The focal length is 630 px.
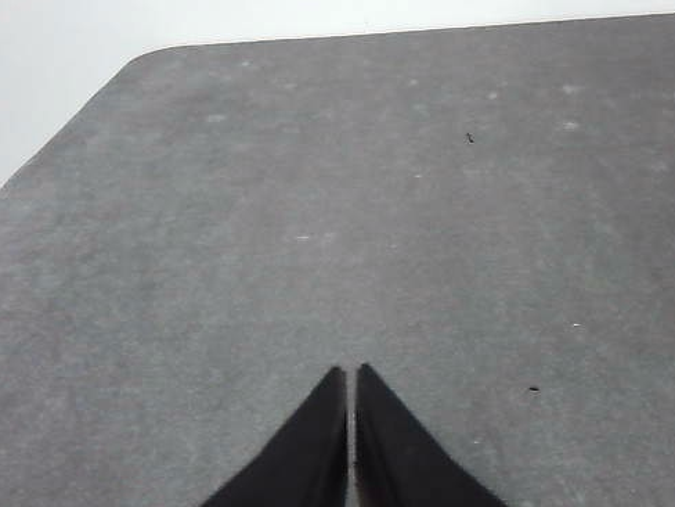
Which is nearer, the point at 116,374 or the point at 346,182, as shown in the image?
the point at 116,374

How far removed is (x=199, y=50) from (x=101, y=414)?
1.743 ft

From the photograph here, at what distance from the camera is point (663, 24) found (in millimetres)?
636

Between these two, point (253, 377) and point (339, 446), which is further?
point (253, 377)

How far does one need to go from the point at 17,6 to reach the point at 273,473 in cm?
75.0

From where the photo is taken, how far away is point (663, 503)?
22.0cm

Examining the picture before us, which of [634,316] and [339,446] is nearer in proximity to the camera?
[339,446]

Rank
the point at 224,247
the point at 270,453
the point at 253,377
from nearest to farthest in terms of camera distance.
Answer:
1. the point at 270,453
2. the point at 253,377
3. the point at 224,247

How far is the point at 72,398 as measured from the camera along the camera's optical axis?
288 mm

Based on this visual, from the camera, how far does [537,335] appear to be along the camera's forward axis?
291 millimetres

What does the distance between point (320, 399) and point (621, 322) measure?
0.760 ft

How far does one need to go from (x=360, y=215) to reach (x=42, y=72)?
20.30 inches

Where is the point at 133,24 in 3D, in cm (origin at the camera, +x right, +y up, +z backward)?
(-22.3, 25.1, -68.7)

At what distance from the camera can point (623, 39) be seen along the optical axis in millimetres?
608

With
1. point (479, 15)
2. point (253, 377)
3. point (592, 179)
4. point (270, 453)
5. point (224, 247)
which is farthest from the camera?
point (479, 15)

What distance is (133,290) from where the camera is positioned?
349 millimetres

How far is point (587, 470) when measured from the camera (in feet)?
0.766

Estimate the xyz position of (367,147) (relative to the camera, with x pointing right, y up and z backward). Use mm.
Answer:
(22, 79, -466)

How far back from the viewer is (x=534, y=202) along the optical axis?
0.384 meters

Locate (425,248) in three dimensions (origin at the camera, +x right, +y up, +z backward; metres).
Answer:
(0.050, 0.003, -0.355)

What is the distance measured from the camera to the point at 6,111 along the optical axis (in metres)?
0.749
